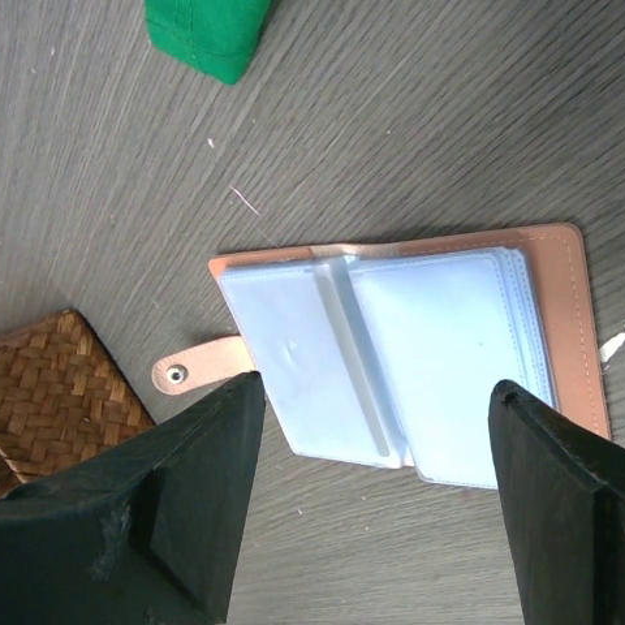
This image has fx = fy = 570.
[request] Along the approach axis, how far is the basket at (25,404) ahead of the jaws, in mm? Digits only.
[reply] 84
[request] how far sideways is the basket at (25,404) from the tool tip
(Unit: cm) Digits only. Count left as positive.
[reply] +19.9
